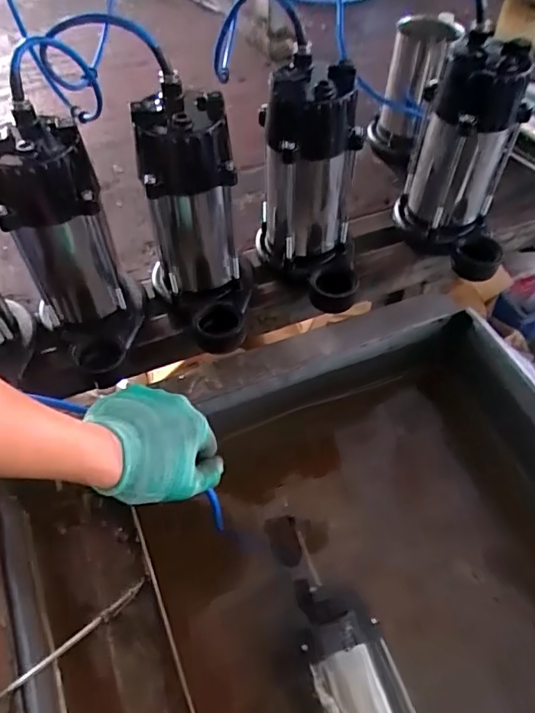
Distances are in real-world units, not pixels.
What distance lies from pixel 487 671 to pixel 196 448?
0.36 metres

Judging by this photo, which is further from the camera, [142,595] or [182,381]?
[182,381]

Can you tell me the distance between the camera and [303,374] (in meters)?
0.61

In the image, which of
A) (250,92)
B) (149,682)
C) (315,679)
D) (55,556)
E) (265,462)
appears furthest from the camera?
(250,92)

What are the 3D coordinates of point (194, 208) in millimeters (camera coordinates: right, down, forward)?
(-71, -142, 529)

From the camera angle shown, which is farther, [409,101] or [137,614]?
[409,101]

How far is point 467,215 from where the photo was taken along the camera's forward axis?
69.0 centimetres

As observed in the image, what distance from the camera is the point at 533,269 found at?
148.9cm

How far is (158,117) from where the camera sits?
1.631ft

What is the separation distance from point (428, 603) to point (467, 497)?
122mm

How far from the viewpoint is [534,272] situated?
4.894ft

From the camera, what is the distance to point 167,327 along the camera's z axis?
0.63 meters

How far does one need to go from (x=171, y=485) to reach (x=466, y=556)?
338mm

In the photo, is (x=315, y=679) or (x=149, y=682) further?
(x=315, y=679)

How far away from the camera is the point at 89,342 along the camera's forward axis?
0.56 meters

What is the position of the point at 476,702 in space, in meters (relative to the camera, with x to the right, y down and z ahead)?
(0.196, 0.323, 0.515)

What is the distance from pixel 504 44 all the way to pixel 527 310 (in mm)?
1158

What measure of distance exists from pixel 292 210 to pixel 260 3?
0.28 metres

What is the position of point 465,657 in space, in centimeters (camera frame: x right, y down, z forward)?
(19.5, 29.5, 54.0)

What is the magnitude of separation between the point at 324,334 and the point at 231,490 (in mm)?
253

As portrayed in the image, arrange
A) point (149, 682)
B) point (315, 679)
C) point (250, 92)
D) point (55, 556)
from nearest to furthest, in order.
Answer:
point (149, 682)
point (315, 679)
point (55, 556)
point (250, 92)

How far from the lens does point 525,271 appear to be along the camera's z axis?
149.2 centimetres

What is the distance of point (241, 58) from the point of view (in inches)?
30.29
